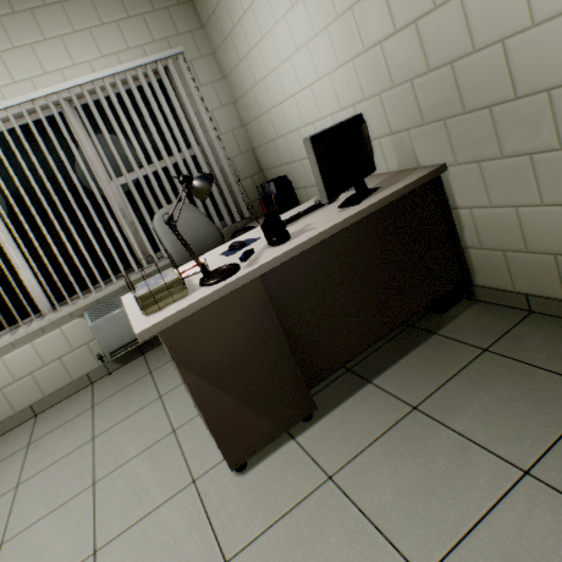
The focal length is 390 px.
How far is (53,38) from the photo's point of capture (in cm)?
302

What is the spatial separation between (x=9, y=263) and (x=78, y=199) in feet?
2.64

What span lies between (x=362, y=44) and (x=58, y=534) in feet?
10.1

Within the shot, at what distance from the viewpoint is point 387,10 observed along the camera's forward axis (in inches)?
76.0

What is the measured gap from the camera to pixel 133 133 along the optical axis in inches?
141

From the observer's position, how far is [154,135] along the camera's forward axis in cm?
339

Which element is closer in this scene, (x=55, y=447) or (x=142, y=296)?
(x=142, y=296)

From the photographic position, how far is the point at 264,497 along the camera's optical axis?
5.76 feet

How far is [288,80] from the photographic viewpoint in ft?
9.50

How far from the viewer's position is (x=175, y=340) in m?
1.67

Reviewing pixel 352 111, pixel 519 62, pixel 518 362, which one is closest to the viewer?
pixel 519 62

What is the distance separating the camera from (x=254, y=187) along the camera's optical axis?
13.2ft

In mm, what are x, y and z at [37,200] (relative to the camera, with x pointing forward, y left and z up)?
(3306, 2179, 719)

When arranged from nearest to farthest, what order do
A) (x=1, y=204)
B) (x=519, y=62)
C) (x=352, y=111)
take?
(x=519, y=62), (x=352, y=111), (x=1, y=204)

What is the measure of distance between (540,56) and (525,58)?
0.05 metres

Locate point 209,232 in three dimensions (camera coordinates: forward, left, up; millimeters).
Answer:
(3164, 596, 407)

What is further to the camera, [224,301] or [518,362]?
[518,362]

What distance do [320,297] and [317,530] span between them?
0.96 meters

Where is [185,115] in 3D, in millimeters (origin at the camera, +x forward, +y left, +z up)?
(3744, 971, 1673)

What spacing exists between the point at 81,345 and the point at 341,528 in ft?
9.37

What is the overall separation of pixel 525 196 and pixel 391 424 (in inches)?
48.5

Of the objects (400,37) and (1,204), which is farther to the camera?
(1,204)

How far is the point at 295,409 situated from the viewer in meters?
1.99
